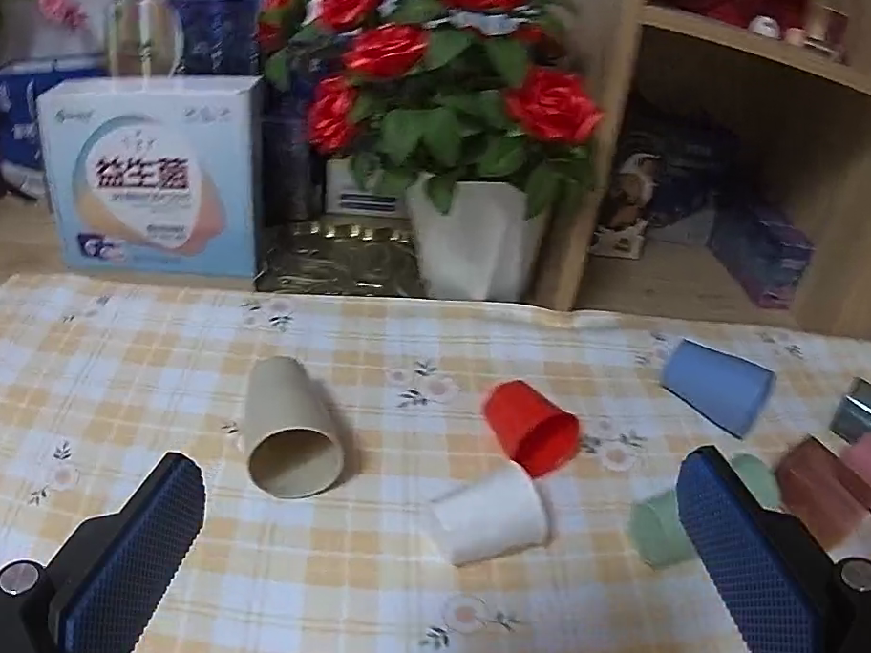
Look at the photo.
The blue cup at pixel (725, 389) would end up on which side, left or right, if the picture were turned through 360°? right
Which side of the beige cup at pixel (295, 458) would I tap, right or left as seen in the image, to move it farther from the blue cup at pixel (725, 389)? right
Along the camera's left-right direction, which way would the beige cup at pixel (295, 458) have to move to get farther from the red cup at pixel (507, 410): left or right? left
